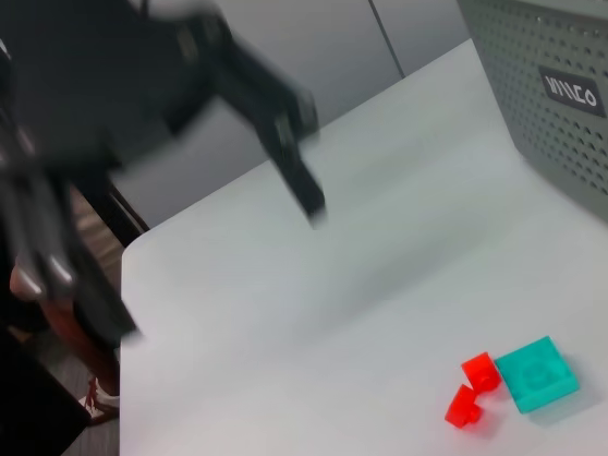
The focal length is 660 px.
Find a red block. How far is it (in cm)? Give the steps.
Position in the image: (481, 370)
Opposite edges: (473, 357), (490, 389)
Size in pixels = √((490 - 473)² + (389 - 357)²) = 36 px
True size ≈ 1.8 cm
Distance = focal length × true size / size in pixels = 660 × 1.8 / 36 = 33.0 cm
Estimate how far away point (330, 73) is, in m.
0.834
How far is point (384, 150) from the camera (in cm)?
62.9
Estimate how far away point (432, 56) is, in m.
0.853
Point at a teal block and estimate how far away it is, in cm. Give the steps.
Position in the image: (536, 373)
Opposite edges: (524, 347), (551, 401)
Size in pixels = √((551 - 524)² + (401 - 347)²) = 60 px
True size ≈ 3.2 cm
Distance = focal length × true size / size in pixels = 660 × 3.2 / 60 = 35.2 cm
